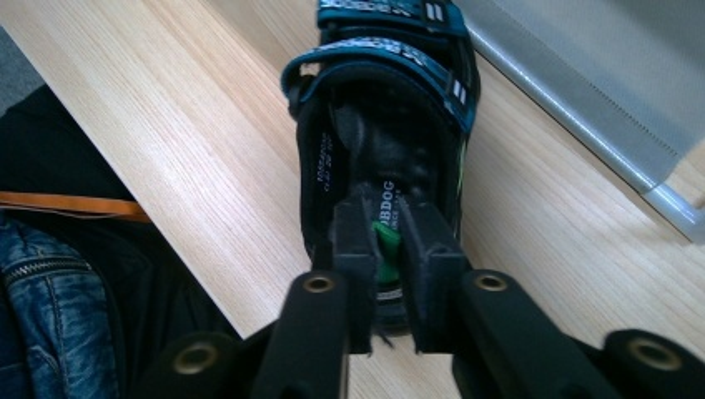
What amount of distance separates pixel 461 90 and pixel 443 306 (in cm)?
8.9

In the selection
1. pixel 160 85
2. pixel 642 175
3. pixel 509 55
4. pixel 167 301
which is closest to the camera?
pixel 642 175

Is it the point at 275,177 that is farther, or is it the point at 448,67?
the point at 275,177

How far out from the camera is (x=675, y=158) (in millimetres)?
190

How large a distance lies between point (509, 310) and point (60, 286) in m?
0.303

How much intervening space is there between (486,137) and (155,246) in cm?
28.5

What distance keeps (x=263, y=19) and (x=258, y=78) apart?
1.62 inches

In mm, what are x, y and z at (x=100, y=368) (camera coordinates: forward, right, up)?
(247, -173, -117)

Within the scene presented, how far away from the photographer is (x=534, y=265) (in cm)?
19.0

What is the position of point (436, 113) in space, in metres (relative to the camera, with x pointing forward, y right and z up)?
(0.132, 0.031, 0.031)

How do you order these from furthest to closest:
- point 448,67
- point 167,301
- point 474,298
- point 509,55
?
1. point 167,301
2. point 509,55
3. point 448,67
4. point 474,298

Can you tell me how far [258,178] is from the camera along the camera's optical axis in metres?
0.212

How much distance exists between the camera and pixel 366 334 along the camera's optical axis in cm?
7.7

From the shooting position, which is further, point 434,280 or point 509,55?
point 509,55

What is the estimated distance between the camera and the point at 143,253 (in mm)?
311

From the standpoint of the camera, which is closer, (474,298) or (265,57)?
(474,298)

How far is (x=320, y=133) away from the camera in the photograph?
150mm

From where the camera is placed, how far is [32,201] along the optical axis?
0.281m

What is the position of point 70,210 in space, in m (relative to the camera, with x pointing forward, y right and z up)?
(0.294, -0.231, -0.009)

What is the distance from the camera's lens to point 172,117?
22.4 centimetres

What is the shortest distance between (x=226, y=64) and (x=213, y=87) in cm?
1.7

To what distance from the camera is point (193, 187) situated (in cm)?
21.5

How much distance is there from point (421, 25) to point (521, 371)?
14.7 centimetres
